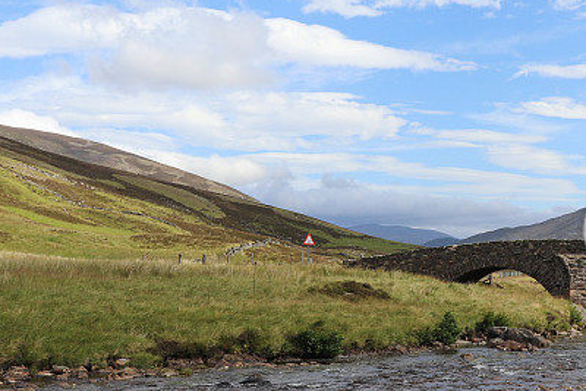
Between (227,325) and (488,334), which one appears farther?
(488,334)

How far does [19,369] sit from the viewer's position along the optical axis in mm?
21876

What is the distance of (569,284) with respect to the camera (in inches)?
1982

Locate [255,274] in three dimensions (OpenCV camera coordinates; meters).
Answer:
(-2.31, 5.06, 39.43)

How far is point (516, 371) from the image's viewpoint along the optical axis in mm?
26023

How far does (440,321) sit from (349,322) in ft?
20.9

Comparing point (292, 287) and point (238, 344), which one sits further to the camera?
point (292, 287)

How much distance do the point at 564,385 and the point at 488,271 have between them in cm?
3567

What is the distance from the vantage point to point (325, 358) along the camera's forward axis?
27968mm

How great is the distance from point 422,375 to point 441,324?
919cm

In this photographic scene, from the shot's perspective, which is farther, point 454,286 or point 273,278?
point 454,286

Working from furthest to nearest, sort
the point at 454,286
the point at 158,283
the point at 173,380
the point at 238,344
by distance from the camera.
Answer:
the point at 454,286 → the point at 158,283 → the point at 238,344 → the point at 173,380

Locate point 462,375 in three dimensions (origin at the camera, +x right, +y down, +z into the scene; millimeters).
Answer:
(6841, 7310, 24678)

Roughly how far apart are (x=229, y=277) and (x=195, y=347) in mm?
11244

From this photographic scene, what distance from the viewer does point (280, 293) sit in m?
35.0

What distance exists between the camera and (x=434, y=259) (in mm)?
57432

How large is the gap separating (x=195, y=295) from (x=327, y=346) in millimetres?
7666

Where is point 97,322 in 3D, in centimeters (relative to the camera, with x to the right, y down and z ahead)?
(-799, 529, 2593)

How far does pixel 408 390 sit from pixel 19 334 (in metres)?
14.4

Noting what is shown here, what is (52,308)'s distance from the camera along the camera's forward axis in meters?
26.5

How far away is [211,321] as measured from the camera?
2819 centimetres

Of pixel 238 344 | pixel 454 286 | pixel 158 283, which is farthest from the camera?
pixel 454 286

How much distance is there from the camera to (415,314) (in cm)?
3527
